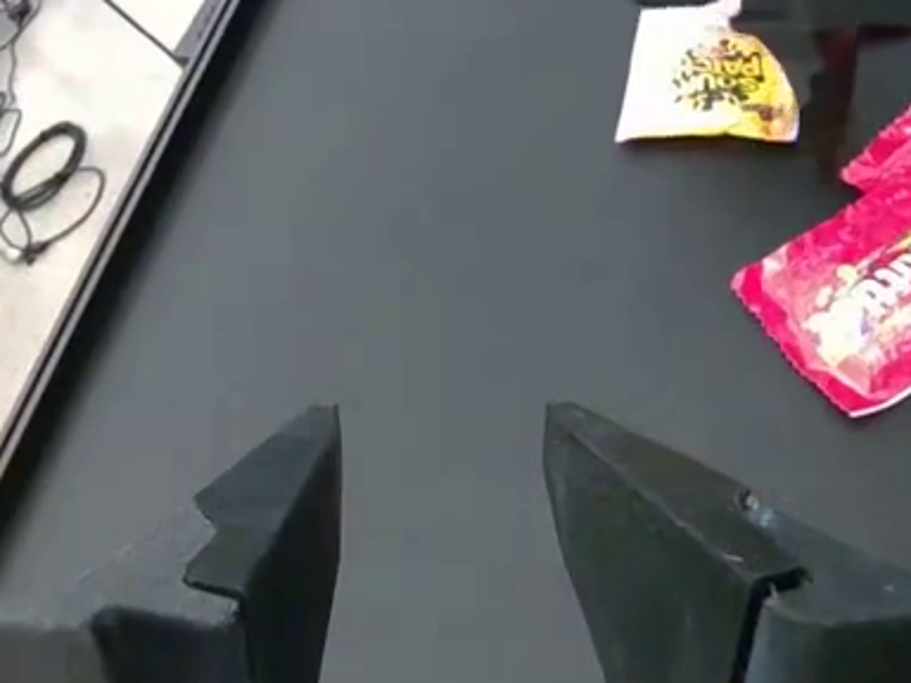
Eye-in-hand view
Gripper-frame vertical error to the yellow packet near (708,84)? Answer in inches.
up by 1.4 inches
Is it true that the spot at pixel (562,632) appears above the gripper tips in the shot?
no
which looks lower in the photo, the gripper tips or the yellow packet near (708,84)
the gripper tips
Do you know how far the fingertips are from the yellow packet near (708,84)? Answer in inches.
12.0 inches
